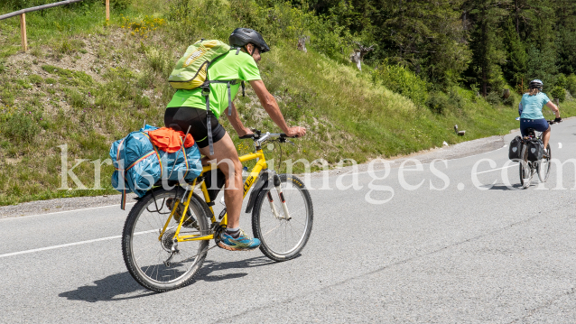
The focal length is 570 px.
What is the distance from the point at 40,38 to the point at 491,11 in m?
47.4

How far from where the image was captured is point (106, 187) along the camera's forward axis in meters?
12.6

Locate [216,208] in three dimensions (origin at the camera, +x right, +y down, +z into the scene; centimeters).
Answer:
(-66, 43, 533)

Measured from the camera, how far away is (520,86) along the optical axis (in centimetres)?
6287

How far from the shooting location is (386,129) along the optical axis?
23.7m

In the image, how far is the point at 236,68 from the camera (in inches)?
199

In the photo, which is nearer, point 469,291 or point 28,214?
point 469,291

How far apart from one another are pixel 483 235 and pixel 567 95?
78.4 metres

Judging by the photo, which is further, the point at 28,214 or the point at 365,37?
the point at 365,37

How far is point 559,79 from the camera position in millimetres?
74759

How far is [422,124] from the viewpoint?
2808 cm

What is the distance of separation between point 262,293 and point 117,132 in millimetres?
11002

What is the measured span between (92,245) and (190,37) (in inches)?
610

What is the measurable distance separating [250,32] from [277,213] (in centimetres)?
180

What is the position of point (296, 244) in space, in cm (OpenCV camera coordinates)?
(9, 87, 607)

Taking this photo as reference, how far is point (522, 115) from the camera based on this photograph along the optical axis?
41.1 ft

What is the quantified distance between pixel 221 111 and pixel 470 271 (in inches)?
106

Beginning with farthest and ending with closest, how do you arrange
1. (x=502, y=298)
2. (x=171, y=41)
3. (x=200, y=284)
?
(x=171, y=41)
(x=200, y=284)
(x=502, y=298)

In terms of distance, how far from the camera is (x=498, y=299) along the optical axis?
4326 millimetres

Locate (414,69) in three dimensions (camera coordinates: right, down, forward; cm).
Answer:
(883, -639, 3958)

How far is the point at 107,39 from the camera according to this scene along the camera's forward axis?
1884cm

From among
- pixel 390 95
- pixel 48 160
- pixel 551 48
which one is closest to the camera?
pixel 48 160

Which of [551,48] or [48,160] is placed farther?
[551,48]
